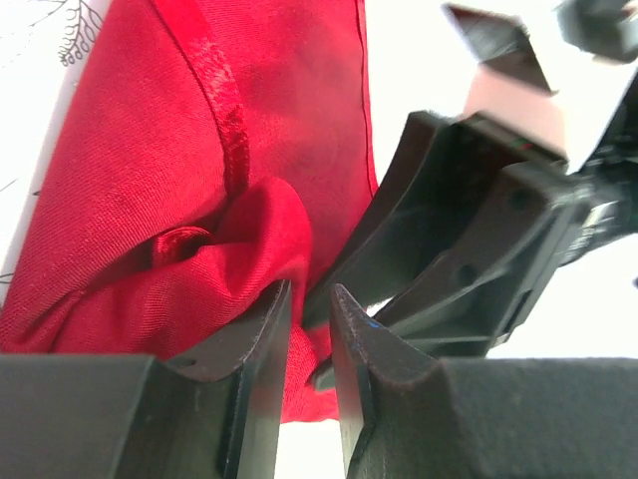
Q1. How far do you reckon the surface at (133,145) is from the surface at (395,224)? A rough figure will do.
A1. 12 centimeters

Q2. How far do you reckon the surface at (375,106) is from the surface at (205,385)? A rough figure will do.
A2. 27 centimeters

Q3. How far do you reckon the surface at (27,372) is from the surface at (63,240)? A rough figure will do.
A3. 6 centimeters

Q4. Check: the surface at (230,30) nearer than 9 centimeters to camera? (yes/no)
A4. No

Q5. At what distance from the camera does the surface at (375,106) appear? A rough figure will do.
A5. 28 centimeters

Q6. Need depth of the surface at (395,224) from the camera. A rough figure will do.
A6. 18 centimeters

